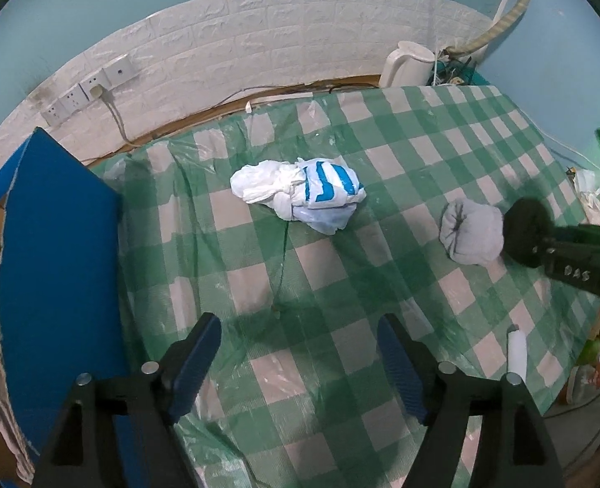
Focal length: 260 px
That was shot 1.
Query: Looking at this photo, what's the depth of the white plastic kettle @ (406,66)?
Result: In this image, the depth of the white plastic kettle @ (406,66) is roughly 54.0 cm.
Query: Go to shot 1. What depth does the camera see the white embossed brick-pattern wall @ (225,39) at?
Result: The camera is separated from the white embossed brick-pattern wall @ (225,39) by 49.1 cm.
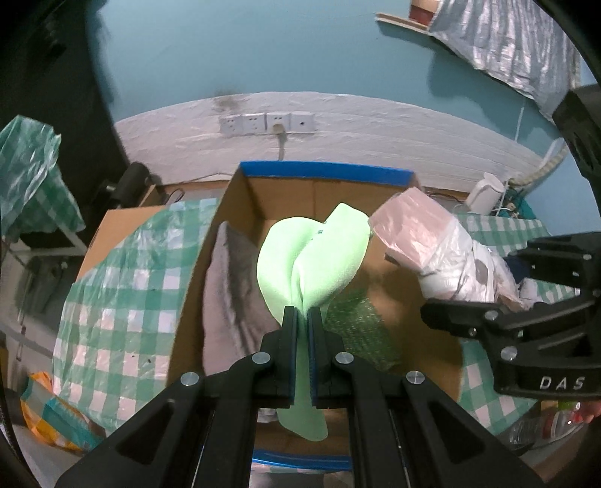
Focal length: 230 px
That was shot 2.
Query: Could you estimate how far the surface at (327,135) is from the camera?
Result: Relative to the camera, the surface at (327,135) sits at a depth of 76.0 cm.
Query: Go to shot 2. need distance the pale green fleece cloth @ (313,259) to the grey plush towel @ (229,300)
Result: The vector from the pale green fleece cloth @ (313,259) to the grey plush towel @ (229,300) has a length of 10.0 cm.
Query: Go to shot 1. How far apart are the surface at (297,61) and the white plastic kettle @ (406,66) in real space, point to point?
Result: distance from the surface at (297,61) to the white plastic kettle @ (406,66) is roughly 32.5 cm
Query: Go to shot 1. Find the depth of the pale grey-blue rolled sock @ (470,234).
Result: The distance between the lens and the pale grey-blue rolled sock @ (470,234) is 16.7 cm.
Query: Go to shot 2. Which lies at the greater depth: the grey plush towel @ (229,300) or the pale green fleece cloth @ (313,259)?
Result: For the grey plush towel @ (229,300) versus the pale green fleece cloth @ (313,259), the deeper object is the grey plush towel.
